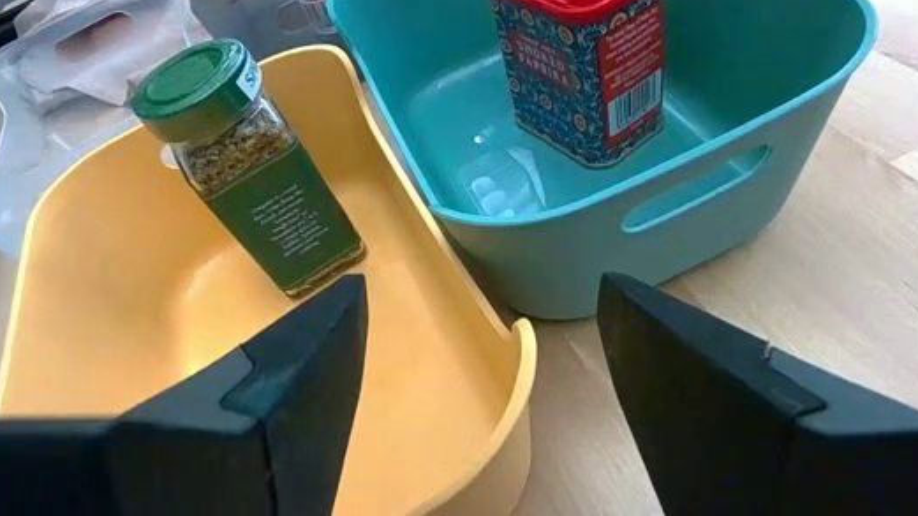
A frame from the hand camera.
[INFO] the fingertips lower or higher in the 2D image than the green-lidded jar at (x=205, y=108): lower
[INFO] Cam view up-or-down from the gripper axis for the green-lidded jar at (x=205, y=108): up
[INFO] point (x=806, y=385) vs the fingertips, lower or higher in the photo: lower
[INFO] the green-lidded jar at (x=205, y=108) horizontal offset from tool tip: left by 8.6 centimeters
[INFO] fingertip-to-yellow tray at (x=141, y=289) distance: 21.7 centimeters
